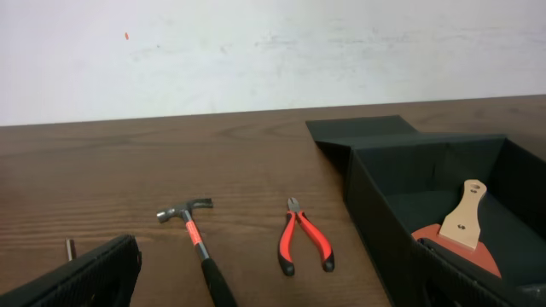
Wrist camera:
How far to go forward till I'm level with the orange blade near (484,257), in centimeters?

Approximately 12 cm.

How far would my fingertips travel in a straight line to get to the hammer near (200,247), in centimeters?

Approximately 22 cm.

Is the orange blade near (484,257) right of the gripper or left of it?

Right.

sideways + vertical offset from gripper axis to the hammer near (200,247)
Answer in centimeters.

Left: 8 cm and down: 15 cm.

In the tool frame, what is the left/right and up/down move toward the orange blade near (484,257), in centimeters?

Right: 20 cm and down: 13 cm.

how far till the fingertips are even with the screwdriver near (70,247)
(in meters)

Approximately 0.16 m.

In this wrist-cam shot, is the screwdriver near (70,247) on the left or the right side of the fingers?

Left.

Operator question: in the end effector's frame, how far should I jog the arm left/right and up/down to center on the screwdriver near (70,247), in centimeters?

Left: 23 cm and down: 15 cm.

